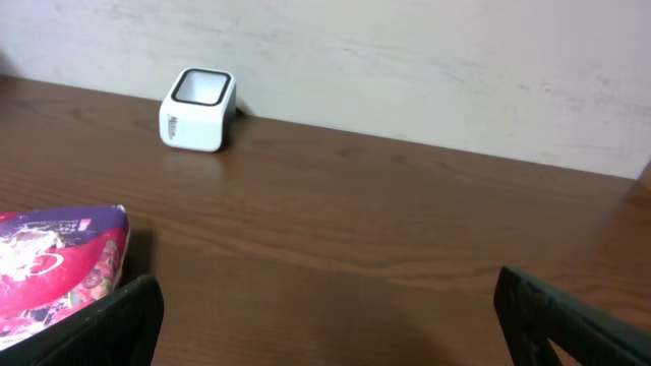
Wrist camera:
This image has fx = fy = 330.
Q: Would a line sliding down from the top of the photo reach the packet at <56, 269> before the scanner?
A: no
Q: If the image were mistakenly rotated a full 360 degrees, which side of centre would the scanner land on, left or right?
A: left
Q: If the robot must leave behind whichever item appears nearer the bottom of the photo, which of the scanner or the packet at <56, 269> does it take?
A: the scanner
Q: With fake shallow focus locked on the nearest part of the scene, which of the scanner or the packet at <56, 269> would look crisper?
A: the packet
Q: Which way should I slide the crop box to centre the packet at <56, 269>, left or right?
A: left
